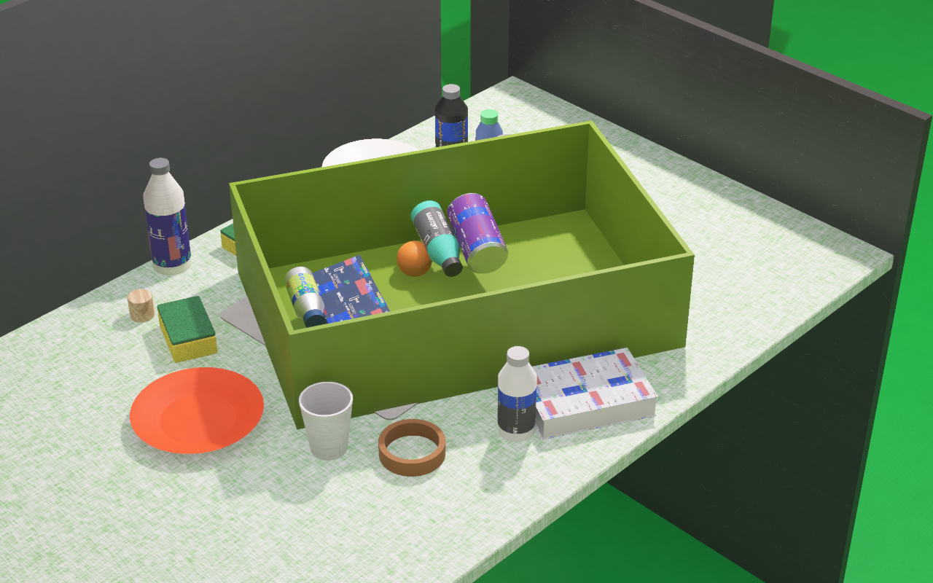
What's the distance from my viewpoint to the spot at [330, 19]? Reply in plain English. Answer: Estimated at 3.07 metres.
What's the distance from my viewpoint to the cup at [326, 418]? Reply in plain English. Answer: Estimated at 2.25 metres.
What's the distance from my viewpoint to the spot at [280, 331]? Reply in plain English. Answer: Estimated at 2.33 metres.
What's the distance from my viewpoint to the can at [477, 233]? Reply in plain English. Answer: Estimated at 2.55 metres.
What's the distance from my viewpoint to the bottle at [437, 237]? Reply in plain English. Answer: Estimated at 2.59 metres.
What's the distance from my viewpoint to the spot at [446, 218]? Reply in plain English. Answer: Estimated at 2.72 metres.
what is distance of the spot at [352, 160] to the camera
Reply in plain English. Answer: It's about 2.92 metres away.
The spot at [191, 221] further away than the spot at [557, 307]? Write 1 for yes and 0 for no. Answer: 1
